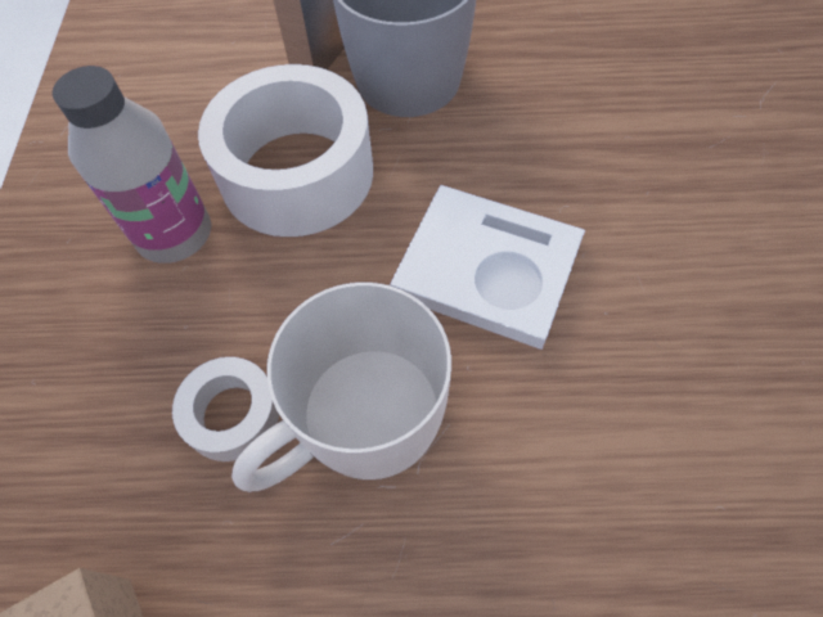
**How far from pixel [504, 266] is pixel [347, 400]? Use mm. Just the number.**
126

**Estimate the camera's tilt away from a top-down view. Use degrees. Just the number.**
28

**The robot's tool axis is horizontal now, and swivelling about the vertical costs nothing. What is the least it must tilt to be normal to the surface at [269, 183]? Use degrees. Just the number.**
88

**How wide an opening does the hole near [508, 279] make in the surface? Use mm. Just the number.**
41

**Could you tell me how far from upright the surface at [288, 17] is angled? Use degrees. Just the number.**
0

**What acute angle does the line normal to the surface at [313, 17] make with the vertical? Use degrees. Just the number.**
90

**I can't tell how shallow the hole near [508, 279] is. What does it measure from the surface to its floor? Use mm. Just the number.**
7

